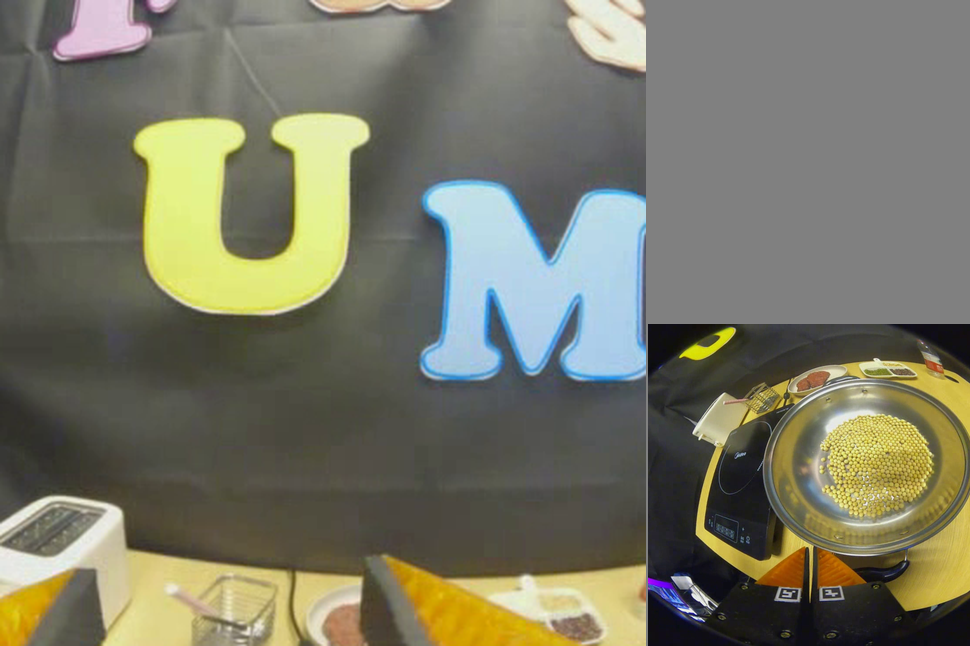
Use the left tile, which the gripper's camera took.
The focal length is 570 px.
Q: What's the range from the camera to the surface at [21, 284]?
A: 32.5 inches
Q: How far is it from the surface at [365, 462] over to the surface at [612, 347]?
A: 17.4 inches
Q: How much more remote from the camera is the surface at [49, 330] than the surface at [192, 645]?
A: 11.0 inches
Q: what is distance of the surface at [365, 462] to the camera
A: 32.4 inches
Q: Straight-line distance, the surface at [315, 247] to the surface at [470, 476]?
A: 18.1 inches
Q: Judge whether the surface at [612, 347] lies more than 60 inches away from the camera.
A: No
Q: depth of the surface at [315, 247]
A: 32.2 inches
